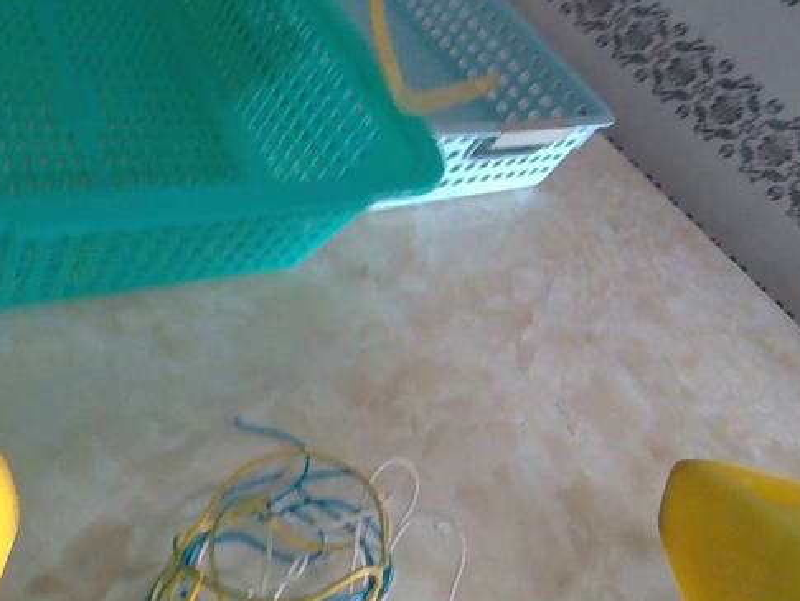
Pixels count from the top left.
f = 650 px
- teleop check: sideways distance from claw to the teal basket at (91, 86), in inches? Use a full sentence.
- Seen from the wrist camera, the teal basket at (91, 86) is offset from the fingertips by 6.1 in to the left.
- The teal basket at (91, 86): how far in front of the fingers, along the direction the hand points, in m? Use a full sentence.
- Looking down the gripper's axis, the fingertips are behind the teal basket at (91, 86) by 0.339 m.
